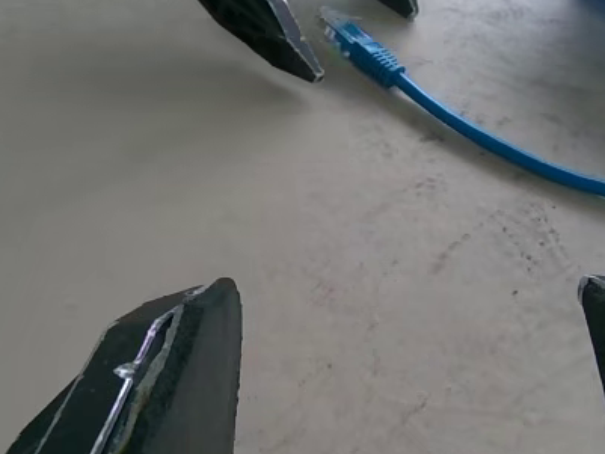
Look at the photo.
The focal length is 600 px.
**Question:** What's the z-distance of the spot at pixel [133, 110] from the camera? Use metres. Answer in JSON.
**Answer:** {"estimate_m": 0.21}

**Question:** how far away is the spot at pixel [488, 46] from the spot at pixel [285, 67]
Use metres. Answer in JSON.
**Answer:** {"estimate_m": 0.08}

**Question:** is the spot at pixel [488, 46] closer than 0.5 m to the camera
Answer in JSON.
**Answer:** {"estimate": true}

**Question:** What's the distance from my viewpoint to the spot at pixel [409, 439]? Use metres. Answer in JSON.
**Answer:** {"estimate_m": 0.14}

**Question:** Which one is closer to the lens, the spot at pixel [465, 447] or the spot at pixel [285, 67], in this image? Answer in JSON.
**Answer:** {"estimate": "spot at pixel [465, 447]"}

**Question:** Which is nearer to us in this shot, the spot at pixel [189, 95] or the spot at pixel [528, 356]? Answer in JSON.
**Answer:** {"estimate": "spot at pixel [528, 356]"}

